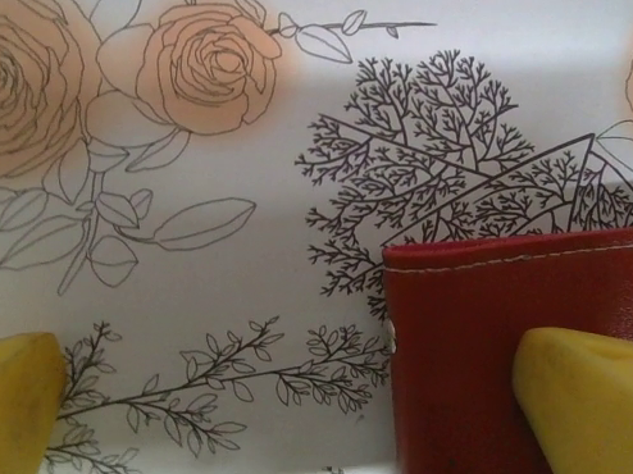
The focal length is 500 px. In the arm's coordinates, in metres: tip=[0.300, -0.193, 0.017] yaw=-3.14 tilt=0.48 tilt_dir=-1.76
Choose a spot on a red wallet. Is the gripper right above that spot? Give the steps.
Red wallet: at (465, 300)
Spot straight below the gripper: (306, 342)
Offset right in the picture ≈ 0.028 m
Offset up in the picture ≈ 0.010 m
Picture right, in the arm's axes = (cos(yaw), sin(yaw)) = (cos(-3.14), sin(-3.14)) = (-1.000, -0.002)
Picture up, in the arm's axes = (-sin(yaw), cos(yaw)) = (0.002, -1.000)
Move = offset right * picture right + offset up * picture up = 0.028 * (-1.000, -0.002) + 0.010 * (0.002, -1.000) = (-0.028, -0.010) m
New position = tip + move = (0.300, -0.193) + (-0.028, -0.010) = (0.272, -0.203) m
Length of the move = sqrt((-0.028)^2 + (-0.010)^2) = 0.030 m
Lined up (within 0.02 m)? 0.030 >= 0.02, so no
